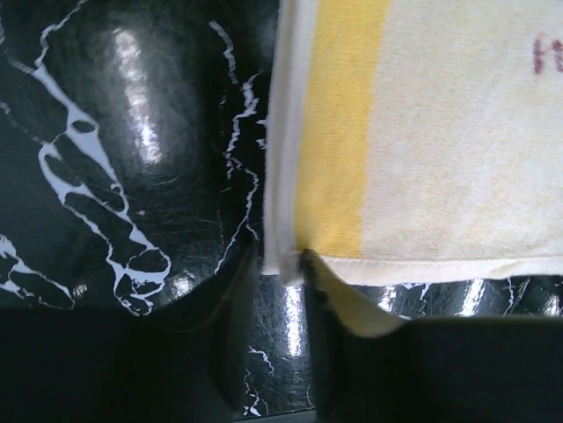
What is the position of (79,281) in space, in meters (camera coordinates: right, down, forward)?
(-0.089, 0.029, 0.149)

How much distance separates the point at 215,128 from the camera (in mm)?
124

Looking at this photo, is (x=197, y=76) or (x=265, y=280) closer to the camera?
(x=197, y=76)

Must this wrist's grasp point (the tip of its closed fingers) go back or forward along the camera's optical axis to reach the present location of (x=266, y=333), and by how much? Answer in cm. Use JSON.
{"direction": "forward", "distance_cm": 3.5}

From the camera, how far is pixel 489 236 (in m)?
0.157

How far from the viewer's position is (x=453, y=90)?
12.0 cm

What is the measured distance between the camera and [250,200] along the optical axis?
0.464ft

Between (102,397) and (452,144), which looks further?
(452,144)

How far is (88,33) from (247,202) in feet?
0.254

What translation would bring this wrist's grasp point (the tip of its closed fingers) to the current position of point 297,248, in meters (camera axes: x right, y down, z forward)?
(0.008, -0.005, -0.004)

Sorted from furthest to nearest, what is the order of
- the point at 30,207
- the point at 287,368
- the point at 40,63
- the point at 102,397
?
the point at 287,368
the point at 30,207
the point at 40,63
the point at 102,397

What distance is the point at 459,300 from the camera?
0.637 ft

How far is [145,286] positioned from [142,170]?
58mm

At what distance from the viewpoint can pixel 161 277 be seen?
155mm

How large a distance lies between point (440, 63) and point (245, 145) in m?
0.073

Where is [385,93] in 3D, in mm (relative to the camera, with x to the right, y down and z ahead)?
(36, -42, 119)

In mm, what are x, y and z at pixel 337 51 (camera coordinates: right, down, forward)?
(18, -53, 111)

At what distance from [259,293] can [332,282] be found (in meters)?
0.072

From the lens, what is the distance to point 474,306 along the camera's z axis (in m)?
0.199

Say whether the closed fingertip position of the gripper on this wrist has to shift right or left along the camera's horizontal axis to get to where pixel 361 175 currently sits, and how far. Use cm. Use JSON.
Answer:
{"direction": "right", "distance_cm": 3.3}

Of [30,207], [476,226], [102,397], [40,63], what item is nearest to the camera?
[102,397]

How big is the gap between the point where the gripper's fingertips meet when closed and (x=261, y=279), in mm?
21

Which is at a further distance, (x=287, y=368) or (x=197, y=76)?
(x=287, y=368)

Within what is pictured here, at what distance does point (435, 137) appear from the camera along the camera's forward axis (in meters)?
0.130

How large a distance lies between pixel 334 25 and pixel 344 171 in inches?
1.97

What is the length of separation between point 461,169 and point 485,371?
124 millimetres

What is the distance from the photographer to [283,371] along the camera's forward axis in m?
0.204
